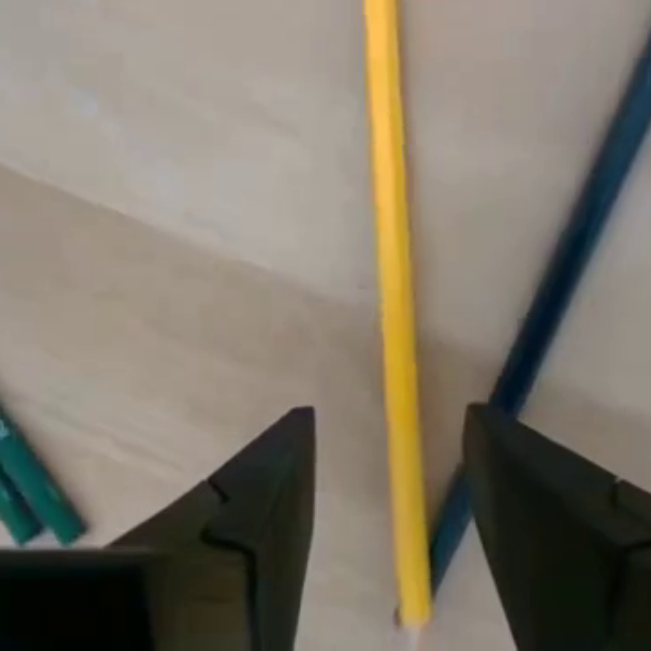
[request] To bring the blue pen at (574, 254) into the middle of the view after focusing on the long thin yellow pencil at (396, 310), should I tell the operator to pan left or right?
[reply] right
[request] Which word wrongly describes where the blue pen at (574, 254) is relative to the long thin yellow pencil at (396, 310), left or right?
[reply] left
